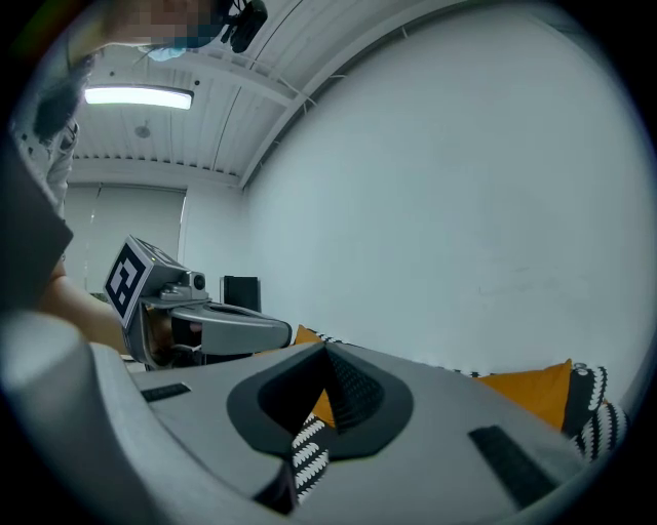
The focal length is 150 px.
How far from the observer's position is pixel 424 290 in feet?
1.784

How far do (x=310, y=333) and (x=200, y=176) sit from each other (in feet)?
11.696

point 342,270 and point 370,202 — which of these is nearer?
point 370,202

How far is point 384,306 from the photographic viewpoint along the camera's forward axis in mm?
669

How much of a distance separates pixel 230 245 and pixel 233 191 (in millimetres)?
1209

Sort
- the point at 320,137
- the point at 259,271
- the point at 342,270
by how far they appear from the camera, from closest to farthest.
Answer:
1. the point at 342,270
2. the point at 320,137
3. the point at 259,271

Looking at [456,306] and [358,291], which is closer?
[456,306]

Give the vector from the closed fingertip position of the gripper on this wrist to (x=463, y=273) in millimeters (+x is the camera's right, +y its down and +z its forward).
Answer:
(484, -14, 334)

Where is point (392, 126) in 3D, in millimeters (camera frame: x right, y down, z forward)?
(351, -735, 641)

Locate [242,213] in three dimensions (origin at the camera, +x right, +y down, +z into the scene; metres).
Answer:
(-1.791, -1.026, 2.953)

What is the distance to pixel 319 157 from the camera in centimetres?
111.6

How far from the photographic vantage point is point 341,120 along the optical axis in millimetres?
937

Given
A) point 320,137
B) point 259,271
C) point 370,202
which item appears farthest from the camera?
point 259,271

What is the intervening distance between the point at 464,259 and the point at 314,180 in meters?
1.119

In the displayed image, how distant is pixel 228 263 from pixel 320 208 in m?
2.482

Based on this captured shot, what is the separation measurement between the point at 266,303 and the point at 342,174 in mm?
1541

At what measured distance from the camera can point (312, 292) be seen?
1073 millimetres

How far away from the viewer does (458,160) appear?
43.5 centimetres

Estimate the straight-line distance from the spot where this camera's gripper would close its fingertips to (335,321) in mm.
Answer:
841

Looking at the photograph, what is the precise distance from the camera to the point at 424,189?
21.76 inches

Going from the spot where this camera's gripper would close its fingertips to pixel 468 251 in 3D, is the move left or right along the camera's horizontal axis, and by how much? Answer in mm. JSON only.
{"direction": "right", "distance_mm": 501}

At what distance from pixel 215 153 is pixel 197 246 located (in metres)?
1.706

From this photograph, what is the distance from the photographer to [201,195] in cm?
239.2

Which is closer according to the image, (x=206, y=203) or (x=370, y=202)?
(x=370, y=202)

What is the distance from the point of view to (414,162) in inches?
22.75

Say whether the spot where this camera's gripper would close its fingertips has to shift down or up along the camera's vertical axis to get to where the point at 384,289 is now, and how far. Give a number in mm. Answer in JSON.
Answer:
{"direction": "down", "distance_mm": 73}

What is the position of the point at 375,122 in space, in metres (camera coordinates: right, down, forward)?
(0.285, -0.839, 0.718)
